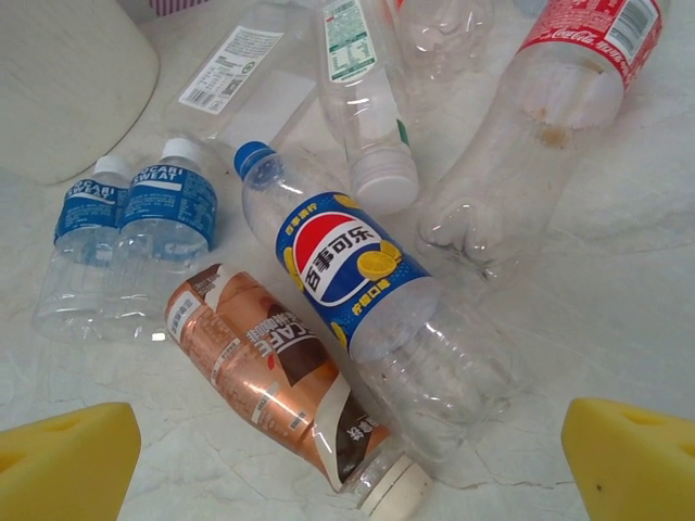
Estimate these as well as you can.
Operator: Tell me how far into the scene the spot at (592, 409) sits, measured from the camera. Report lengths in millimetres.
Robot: 83 millimetres
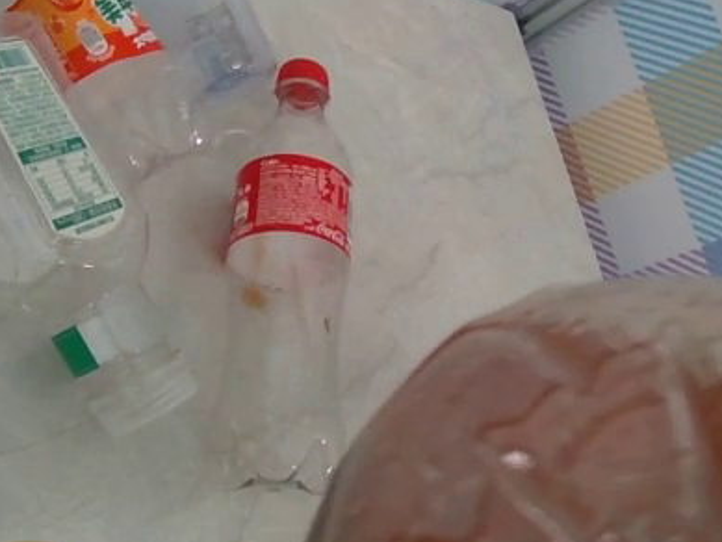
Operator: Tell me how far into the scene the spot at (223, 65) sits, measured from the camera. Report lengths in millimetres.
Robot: 384 millimetres
